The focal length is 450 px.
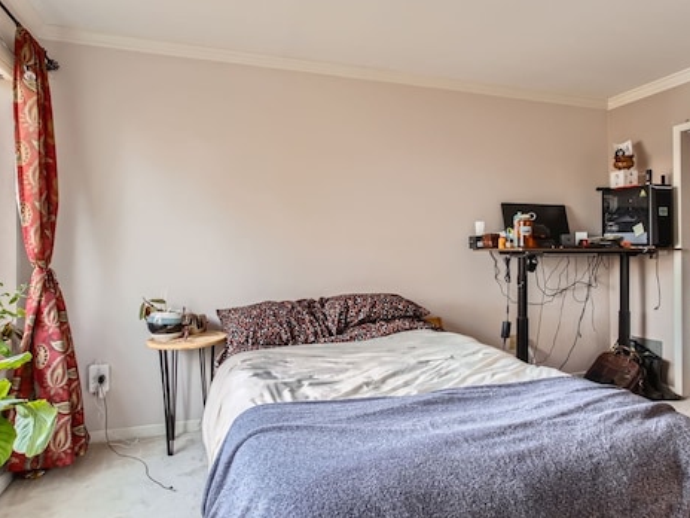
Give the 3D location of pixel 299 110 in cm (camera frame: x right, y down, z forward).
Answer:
(-30, -101, 314)

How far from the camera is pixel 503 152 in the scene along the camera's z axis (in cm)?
361

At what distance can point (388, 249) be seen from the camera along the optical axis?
10.9 ft

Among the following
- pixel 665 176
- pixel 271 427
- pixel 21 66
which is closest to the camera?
pixel 271 427

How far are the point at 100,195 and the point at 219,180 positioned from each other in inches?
26.9

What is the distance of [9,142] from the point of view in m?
2.48

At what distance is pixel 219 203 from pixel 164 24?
105cm

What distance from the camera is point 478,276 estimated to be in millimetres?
3538

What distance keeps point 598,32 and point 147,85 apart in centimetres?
276

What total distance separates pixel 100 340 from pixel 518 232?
280 cm

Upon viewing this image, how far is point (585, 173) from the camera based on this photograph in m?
3.81

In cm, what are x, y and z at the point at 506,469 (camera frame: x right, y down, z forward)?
(39, 51, 107)

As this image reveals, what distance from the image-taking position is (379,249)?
329 centimetres

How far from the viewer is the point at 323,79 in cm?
319

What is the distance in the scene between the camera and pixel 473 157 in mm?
3532

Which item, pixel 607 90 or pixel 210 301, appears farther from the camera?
pixel 607 90

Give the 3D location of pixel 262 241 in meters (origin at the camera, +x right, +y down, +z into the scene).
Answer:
(-0.54, -0.11, 3.06)

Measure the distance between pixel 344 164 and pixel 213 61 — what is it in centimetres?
106

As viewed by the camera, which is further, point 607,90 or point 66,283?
point 607,90

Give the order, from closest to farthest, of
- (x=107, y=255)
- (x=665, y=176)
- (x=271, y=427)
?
(x=271, y=427) → (x=107, y=255) → (x=665, y=176)

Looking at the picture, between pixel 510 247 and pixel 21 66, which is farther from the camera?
pixel 510 247

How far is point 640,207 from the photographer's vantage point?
3390mm

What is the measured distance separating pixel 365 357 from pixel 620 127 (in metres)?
3.20
